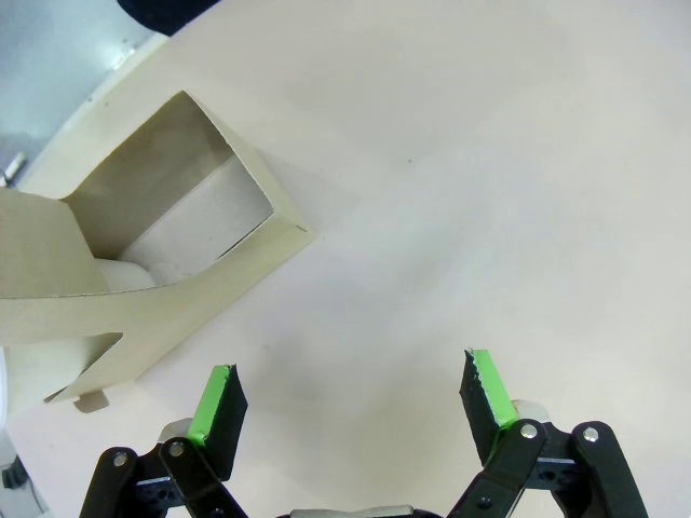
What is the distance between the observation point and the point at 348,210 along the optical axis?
0.813 feet

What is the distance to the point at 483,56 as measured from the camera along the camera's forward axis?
9.62 inches

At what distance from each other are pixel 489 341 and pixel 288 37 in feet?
0.864

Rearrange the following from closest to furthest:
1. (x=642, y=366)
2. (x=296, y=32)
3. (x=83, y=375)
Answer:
(x=83, y=375)
(x=642, y=366)
(x=296, y=32)

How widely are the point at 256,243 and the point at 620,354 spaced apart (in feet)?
0.787

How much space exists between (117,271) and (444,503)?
0.259 meters

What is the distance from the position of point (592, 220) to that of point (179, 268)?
0.286m

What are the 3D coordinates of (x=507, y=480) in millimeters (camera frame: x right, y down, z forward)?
(35, 47, 70)

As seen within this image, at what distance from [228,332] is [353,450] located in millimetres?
113

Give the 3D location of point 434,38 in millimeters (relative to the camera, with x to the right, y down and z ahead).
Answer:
(66, -167, 250)

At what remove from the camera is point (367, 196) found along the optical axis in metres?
0.247

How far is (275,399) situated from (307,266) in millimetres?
90

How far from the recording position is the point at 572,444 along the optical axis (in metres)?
0.082

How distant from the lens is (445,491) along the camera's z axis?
222mm

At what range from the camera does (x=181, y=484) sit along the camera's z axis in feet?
0.255

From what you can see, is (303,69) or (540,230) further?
(303,69)

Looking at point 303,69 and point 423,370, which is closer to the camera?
point 423,370

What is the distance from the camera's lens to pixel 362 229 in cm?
24.5

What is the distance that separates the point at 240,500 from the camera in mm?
240

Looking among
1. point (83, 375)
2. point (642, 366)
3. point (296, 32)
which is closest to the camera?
point (83, 375)

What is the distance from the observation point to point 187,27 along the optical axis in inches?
11.12

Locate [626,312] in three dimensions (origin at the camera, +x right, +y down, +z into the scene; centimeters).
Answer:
(19.0, 3.2, 21.5)
